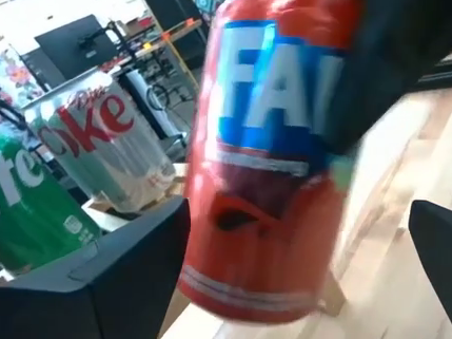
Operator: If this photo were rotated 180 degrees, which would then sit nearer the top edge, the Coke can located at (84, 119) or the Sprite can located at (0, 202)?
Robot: the Sprite can
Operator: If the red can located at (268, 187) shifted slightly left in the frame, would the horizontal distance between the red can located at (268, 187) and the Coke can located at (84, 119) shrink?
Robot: yes
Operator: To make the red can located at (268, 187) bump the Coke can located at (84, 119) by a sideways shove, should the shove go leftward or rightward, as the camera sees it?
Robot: leftward
